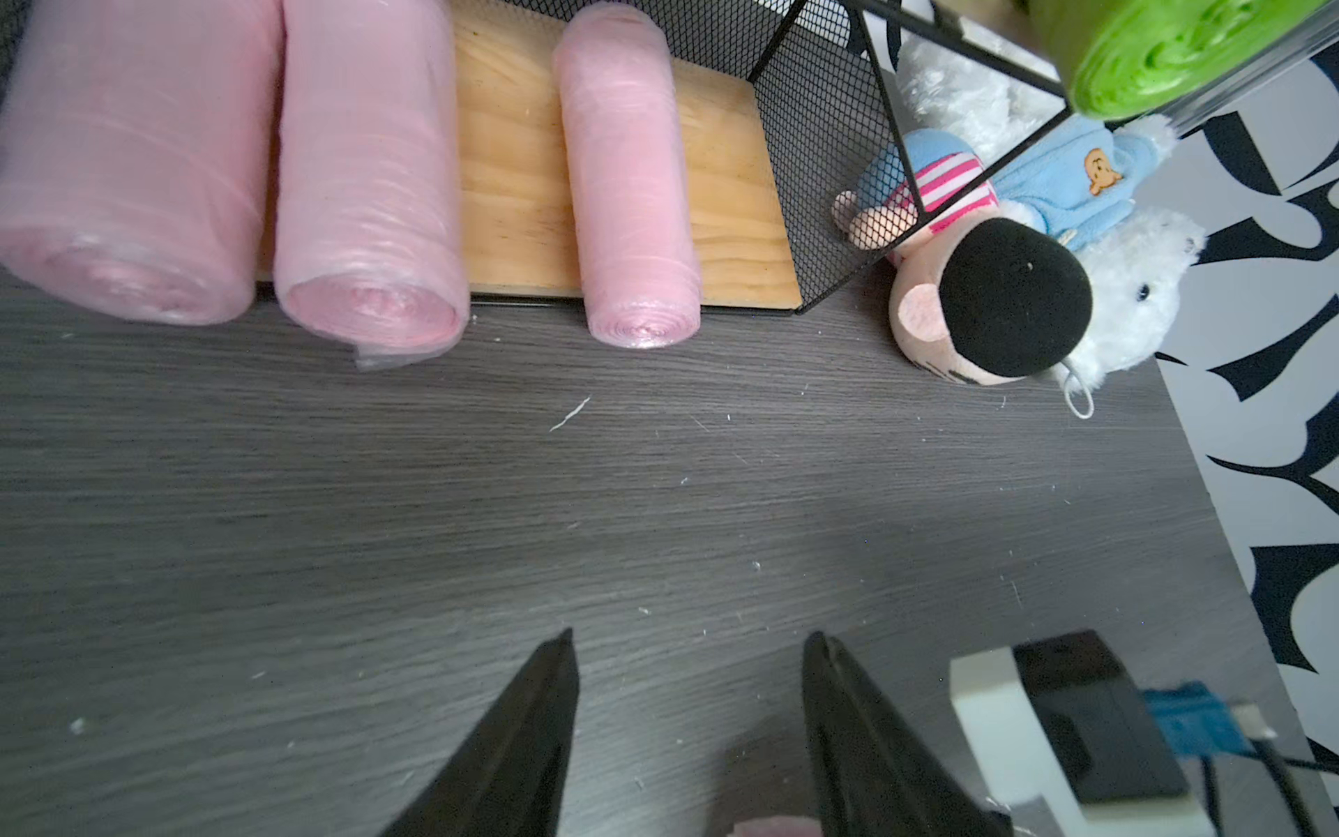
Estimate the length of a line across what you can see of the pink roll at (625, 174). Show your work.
Actual size ≈ 4.9 cm
Edge pixels: (571, 182), (685, 167)
Size in the image = √((685 − 571)² + (182 − 167)²) = 115 px
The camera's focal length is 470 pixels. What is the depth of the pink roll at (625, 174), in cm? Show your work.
Distance = focal length × actual size / size in the image = 470 × 4.9 / 115 = 20.0 cm
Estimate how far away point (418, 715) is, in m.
0.155
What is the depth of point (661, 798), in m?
0.180
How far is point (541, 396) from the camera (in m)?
0.205
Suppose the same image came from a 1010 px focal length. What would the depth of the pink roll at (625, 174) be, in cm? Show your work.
Distance = focal length × actual size / size in the image = 1010 × 4.9 / 115 = 43.0 cm
